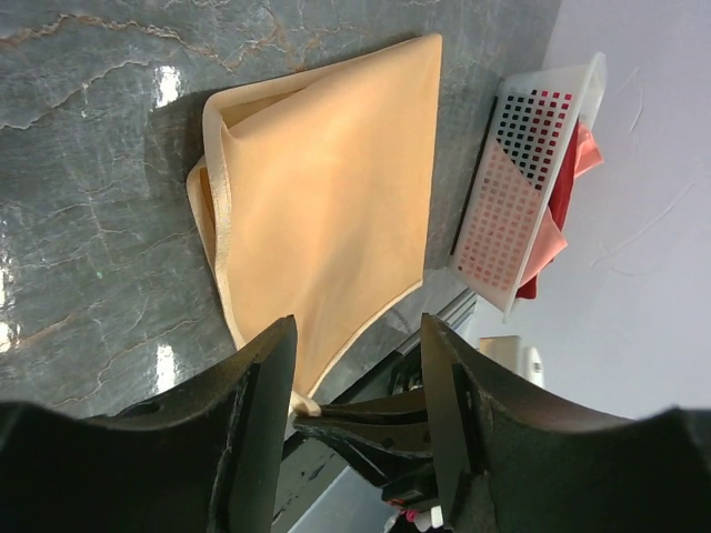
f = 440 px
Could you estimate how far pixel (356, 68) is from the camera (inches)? 10.5 in.
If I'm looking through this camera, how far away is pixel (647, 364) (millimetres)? 785 mm.
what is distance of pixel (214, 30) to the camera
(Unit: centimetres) 18.6 cm.
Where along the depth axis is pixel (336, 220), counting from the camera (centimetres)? 31.6 cm.
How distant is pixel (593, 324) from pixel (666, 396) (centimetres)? 17.4 cm.
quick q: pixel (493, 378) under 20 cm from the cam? Yes.
